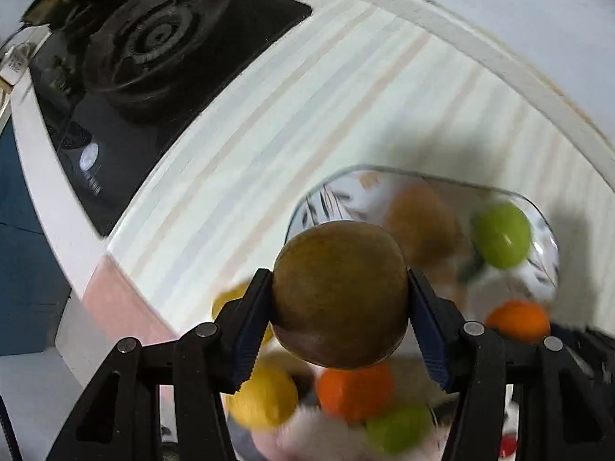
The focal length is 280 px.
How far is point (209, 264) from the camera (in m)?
0.251
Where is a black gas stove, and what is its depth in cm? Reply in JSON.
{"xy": [150, 37], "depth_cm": 29.9}
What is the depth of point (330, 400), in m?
0.186
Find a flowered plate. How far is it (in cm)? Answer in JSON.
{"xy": [317, 204], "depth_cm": 24.6}
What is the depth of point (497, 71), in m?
0.306
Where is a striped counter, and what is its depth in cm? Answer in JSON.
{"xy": [335, 78], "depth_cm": 30.4}
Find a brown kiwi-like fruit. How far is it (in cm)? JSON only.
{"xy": [339, 292], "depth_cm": 9.2}
